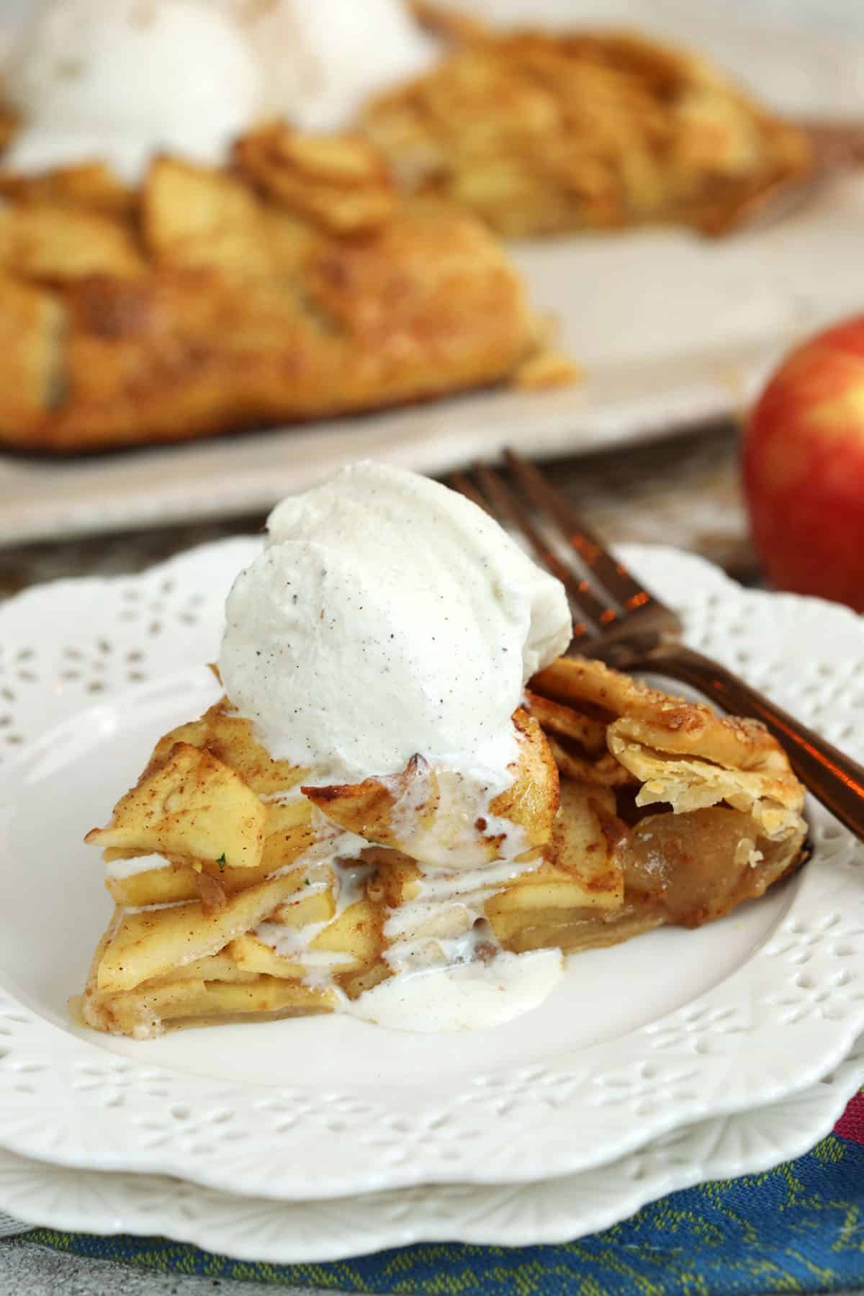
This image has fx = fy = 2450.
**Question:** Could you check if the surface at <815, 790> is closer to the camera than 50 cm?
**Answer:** yes

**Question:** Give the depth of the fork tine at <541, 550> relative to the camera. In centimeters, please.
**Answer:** 50.0 cm

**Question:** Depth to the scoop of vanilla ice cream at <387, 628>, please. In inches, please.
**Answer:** 15.2 in

